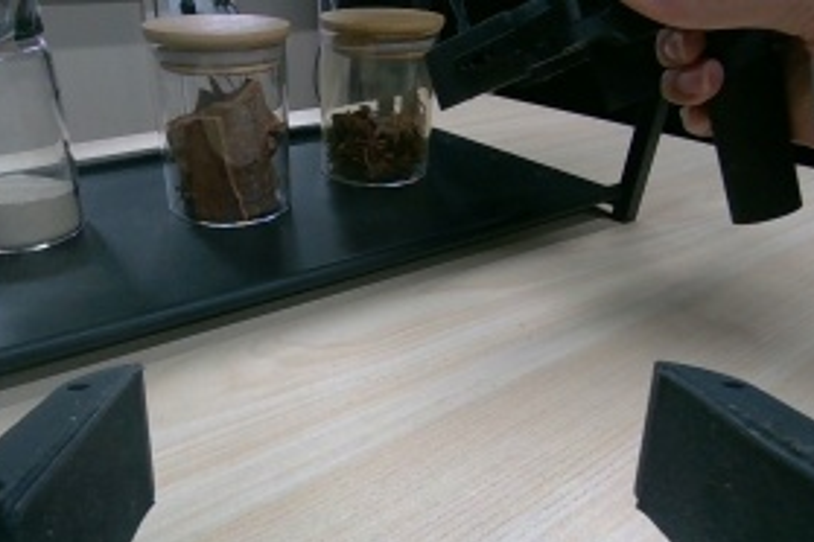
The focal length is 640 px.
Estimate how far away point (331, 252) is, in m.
0.292
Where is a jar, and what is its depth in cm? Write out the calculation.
Pixel: (223, 80)
Edge pixels: (161, 120), (287, 120)
Size in pixels = 287 − 161 = 126 px
True size ≈ 5.9 cm
Depth = focal length × true size / size in pixels = 640 × 5.9 / 126 = 30.0 cm
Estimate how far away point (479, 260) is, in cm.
30.9
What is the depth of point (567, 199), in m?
0.346
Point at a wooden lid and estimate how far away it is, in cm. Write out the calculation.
Pixel: (191, 33)
Edge pixels: (144, 33), (287, 33)
Size in pixels = 287 − 144 = 143 px
True size ≈ 6.2 cm
Depth = focal length × true size / size in pixels = 640 × 6.2 / 143 = 27.7 cm
